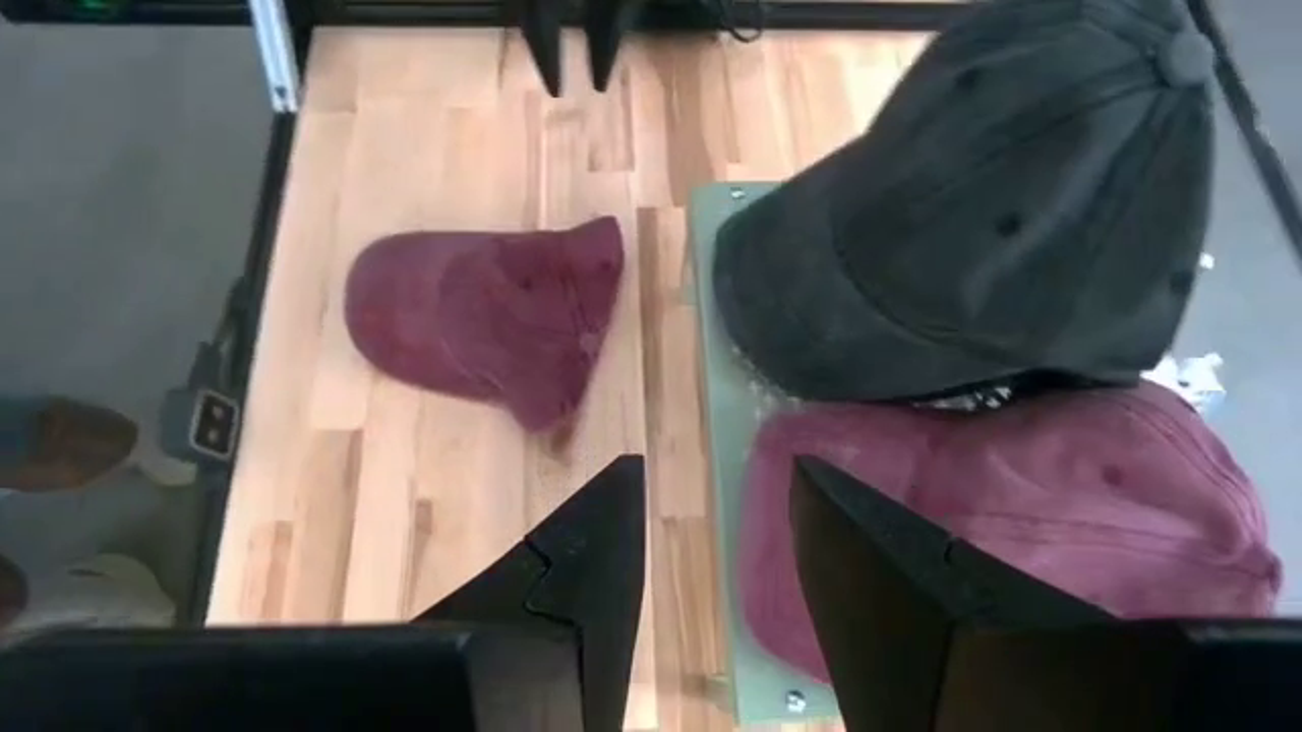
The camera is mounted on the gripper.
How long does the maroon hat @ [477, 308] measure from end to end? approximately 204 millimeters
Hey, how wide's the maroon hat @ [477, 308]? approximately 132 millimeters
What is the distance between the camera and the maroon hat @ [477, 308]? approximately 510 millimeters
